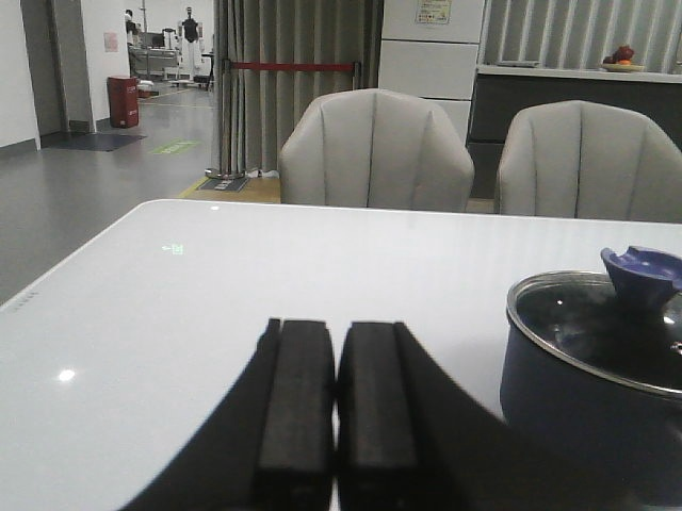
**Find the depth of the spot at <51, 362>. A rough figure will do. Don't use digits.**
forty-five centimetres

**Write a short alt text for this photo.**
Robot gripper over a white table with a dark pot

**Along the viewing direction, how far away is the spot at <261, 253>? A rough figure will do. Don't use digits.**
seventy centimetres

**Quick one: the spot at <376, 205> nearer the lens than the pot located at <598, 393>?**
no

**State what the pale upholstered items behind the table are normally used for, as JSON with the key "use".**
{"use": "sitting"}

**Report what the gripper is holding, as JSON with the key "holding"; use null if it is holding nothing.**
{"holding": null}

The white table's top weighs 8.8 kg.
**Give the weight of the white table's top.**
8.8 kg

